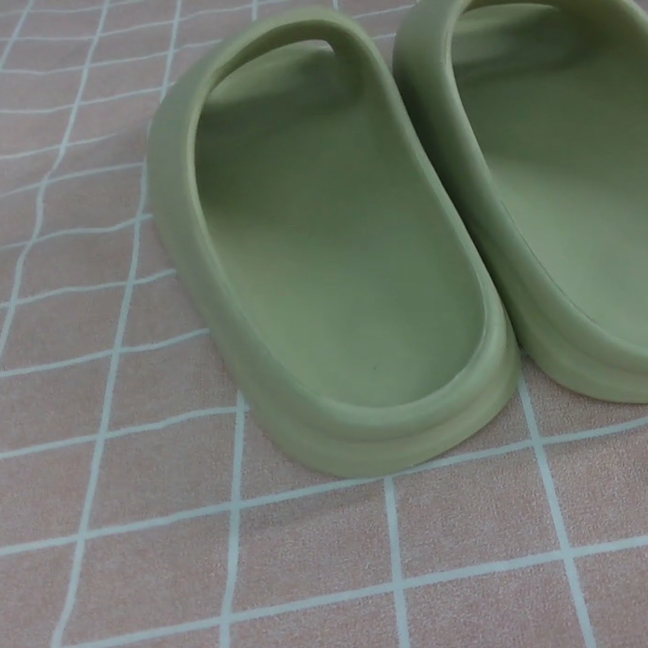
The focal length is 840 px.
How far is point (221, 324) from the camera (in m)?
0.282
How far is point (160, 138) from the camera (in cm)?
33.7
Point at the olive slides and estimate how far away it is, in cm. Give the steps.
Pixel: (451, 215)
Endpoints: (199, 311), (445, 191)
Size in pixels = √((445 − 199)² + (311 − 191)²) = 274 px
Actual size ≈ 9.6 cm
Distance = focal length × actual size ÷ size in pixels = 840 × 9.6 ÷ 274 = 29.4 cm
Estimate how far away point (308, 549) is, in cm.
25.4
